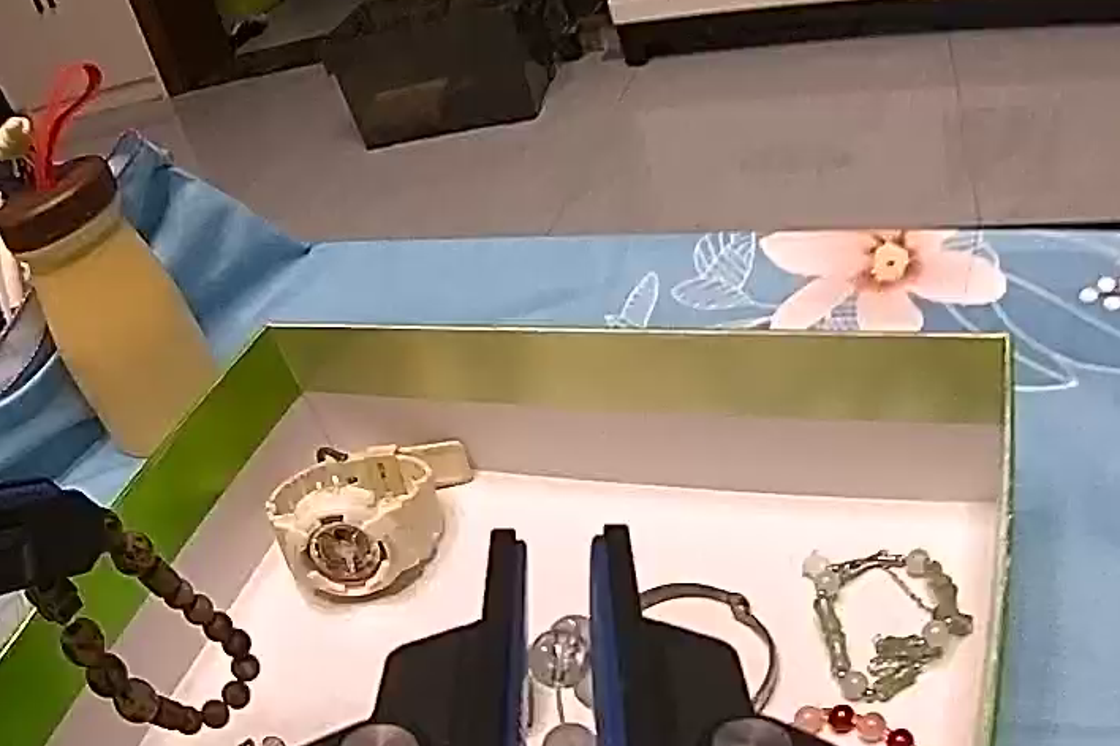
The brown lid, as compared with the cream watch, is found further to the left in the image.
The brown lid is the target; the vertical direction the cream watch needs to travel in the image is up.
